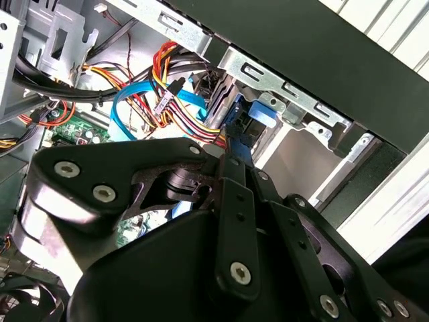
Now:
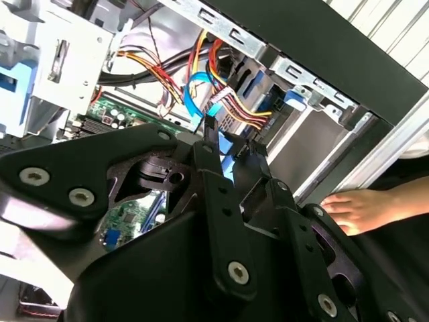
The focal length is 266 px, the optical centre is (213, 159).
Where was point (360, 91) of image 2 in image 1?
[351, 101]
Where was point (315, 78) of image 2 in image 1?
[284, 82]
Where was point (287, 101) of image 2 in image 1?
[253, 115]
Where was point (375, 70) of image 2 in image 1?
[368, 71]
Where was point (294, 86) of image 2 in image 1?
[260, 94]
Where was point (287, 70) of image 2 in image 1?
[243, 70]
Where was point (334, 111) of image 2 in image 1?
[320, 131]
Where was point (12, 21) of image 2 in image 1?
out of view
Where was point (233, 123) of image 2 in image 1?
hidden
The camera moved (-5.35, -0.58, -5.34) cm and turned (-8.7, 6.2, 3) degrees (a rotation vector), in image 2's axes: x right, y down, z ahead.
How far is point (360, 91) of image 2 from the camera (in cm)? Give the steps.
Same point in image 1: (351, 101)
Lens distortion: small
With the camera's turn undone = (351, 101) rotated by (8.7, -6.2, -3) degrees = (318, 54)
Disparity in x = 318 − 360 = -42 px
Pixels from centre = 318 − 213 = 105 px
Depth = (focal length × move right − pixels from centre × move ahead) ÷ disparity = (266 × (-5.35) − 105 × (-5.34)) ÷ (-42) = (-1423.1 − (-560.7)) ÷ (-42) = -862.4 ÷ (-42) = 20.5 cm
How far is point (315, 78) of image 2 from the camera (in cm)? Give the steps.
Same point in image 1: (284, 82)
Lens distortion: small
With the camera's turn undone = (284, 82) rotated by (8.7, -6.2, -3) degrees = (252, 35)
Disparity in x = 252 − 315 = -63 px
Pixels from centre = 252 − 213 = 39 px
Depth = (focal length × move right − pixels from centre × move ahead) ÷ disparity = (266 × (-5.35) − 39 × (-5.34)) ÷ (-63) = (-1423.1 − (-208.26)) ÷ (-63) = -1214.84 ÷ (-63) = 19.3 cm
